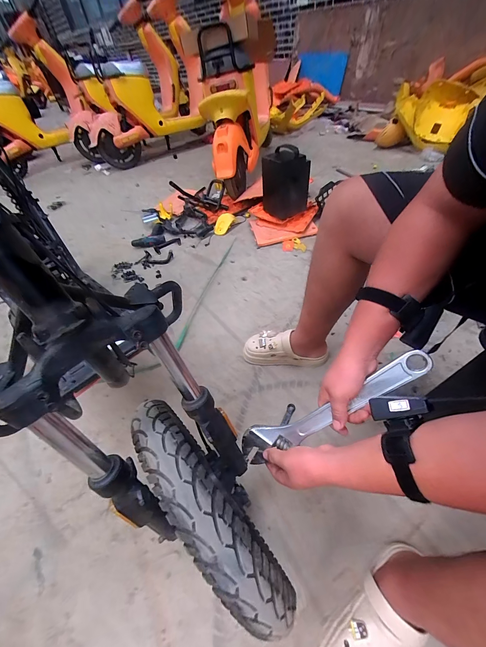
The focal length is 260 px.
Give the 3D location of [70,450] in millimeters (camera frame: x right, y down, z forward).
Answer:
(-195, 143, 294)

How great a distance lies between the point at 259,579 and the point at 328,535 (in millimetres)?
363

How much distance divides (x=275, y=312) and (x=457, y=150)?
2.419 ft

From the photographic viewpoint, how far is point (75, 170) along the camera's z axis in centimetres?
224.8

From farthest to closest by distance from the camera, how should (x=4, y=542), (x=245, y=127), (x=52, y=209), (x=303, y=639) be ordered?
(x=52, y=209) → (x=245, y=127) → (x=4, y=542) → (x=303, y=639)

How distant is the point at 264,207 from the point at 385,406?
4.264 ft

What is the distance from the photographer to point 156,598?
0.519m

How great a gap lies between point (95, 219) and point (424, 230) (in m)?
1.803

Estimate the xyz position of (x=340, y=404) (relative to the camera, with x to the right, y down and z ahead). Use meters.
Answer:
(0.148, 0.123, 0.397)

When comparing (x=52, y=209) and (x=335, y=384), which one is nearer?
(x=335, y=384)

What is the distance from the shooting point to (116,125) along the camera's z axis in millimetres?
1979

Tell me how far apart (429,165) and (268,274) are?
1.546 m

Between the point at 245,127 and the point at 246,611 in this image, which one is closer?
the point at 246,611

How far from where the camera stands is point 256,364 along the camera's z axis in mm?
857

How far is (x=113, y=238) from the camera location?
1.520 meters

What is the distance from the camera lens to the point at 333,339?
897mm

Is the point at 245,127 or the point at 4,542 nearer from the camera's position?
the point at 4,542

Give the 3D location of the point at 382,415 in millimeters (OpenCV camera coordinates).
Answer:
(189, 125, 353)

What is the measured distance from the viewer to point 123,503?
345 mm

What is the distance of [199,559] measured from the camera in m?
0.280

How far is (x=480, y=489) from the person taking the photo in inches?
9.92

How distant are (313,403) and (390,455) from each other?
0.439 meters

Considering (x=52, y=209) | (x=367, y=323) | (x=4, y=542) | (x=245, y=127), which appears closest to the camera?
(x=367, y=323)
